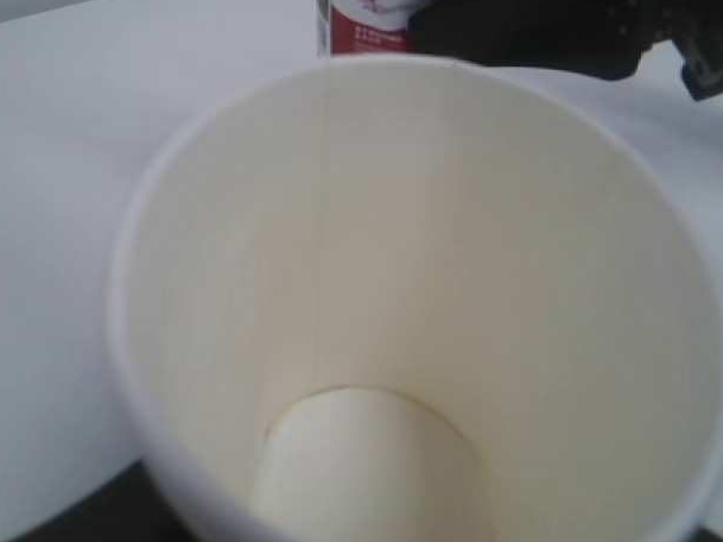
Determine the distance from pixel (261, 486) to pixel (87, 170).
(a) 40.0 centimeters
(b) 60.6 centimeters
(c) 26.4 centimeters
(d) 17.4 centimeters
(d) 17.4 centimeters
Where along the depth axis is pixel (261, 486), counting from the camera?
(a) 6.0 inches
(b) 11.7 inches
(a) 6.0 inches
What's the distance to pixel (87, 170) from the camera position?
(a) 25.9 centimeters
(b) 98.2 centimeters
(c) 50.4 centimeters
(a) 25.9 centimeters
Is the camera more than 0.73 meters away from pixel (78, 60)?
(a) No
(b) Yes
(a) No
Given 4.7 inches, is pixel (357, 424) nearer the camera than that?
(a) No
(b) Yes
(a) No
